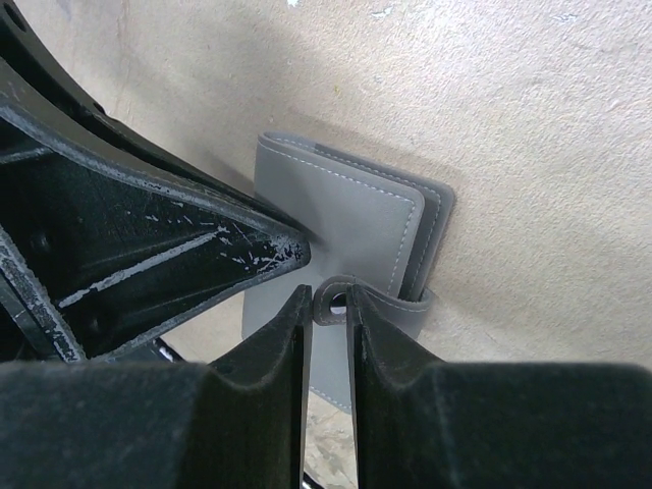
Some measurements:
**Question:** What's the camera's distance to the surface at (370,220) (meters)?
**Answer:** Depth: 0.14 meters.

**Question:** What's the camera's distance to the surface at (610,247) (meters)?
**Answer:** Depth: 0.12 meters.

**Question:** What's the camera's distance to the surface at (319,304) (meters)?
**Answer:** Depth: 0.15 meters.

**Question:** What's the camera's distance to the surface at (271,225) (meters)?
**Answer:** Depth: 0.14 meters.

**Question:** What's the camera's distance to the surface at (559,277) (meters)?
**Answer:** Depth: 0.13 meters.

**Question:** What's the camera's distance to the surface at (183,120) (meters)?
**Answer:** Depth: 0.20 meters.

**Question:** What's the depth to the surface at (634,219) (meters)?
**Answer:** About 0.12 meters.

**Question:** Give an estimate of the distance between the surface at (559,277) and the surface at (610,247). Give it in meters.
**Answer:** I'd say 0.02 meters.

